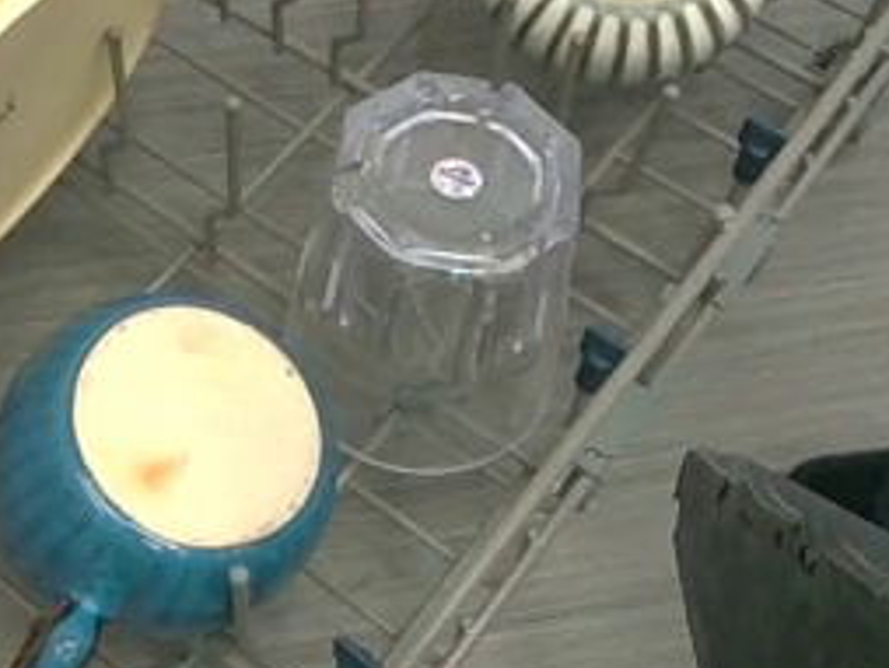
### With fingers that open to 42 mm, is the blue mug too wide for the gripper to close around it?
Yep

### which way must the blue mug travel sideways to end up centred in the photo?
Right

